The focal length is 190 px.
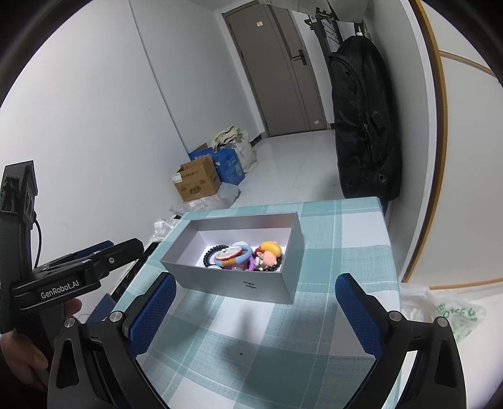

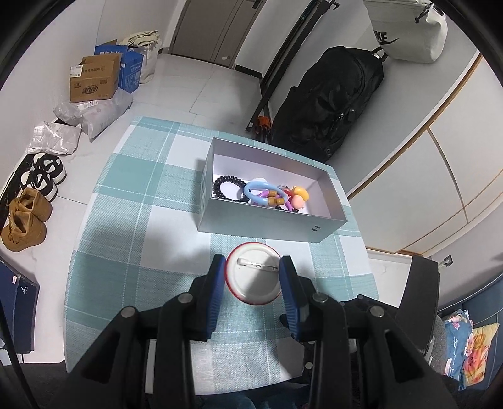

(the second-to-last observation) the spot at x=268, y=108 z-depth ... 224.6cm
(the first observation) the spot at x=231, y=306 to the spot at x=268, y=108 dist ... 255.2cm
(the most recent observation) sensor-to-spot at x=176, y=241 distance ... 19.5cm
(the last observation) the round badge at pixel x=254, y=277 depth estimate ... 11.8cm
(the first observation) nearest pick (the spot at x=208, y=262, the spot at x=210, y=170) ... the spot at x=208, y=262
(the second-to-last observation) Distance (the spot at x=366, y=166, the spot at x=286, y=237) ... 27.4cm
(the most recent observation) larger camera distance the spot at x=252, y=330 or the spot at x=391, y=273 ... the spot at x=391, y=273
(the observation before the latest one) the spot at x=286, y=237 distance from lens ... 27.2cm
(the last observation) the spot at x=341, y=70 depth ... 35.6cm
